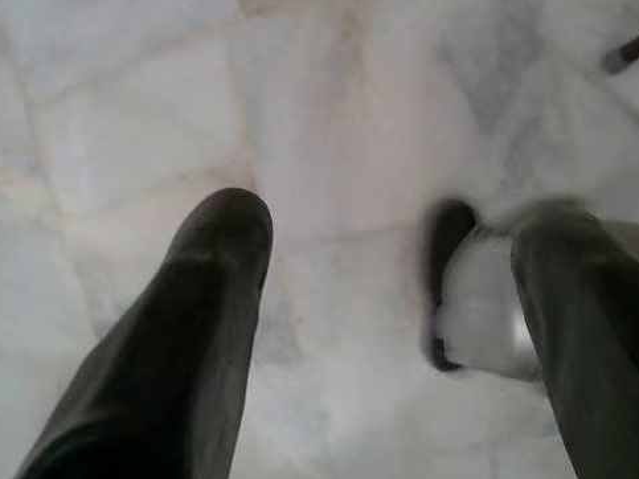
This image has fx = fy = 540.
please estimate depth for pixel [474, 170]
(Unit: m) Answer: 0.606 m, roughly.
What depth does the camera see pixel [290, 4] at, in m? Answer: Maybe 0.607 m.
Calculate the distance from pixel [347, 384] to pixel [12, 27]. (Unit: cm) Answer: It's about 58.5 cm.
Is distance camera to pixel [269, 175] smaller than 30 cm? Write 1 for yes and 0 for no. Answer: 0
